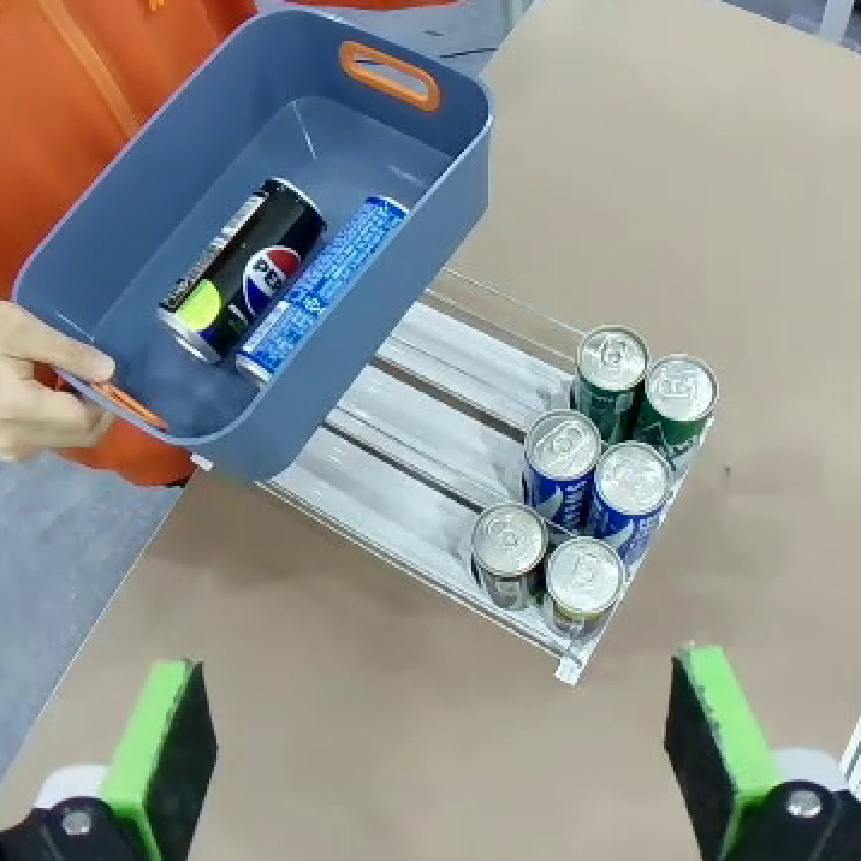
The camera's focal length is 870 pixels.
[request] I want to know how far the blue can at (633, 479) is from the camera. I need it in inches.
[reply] around 22.1 inches
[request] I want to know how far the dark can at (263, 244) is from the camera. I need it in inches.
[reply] around 20.2 inches
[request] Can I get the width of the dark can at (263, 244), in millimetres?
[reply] around 51 millimetres
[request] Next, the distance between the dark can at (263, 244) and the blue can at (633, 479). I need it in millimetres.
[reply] around 282 millimetres
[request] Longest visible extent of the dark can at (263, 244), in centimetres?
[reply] around 12.1 centimetres
